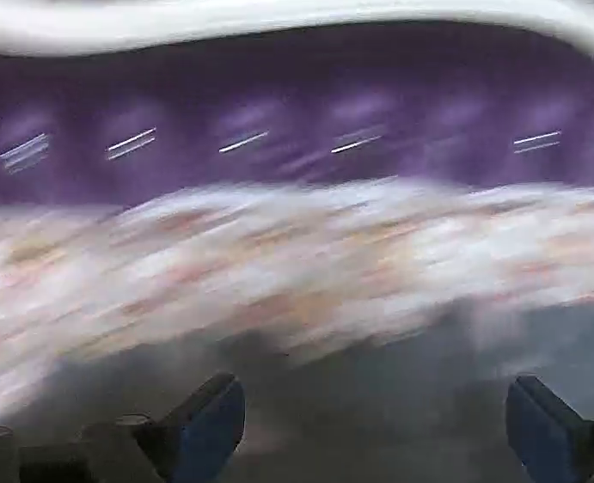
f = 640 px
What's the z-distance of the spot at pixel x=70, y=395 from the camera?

Roughly 10.9in

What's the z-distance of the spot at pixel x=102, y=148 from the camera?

Roughly 19.3in

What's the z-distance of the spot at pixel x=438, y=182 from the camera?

Roughly 21.4in

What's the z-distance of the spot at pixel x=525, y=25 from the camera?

Roughly 20.7in

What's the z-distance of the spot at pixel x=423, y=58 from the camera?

Roughly 20.1in

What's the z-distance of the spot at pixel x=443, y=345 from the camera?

Roughly 13.3in

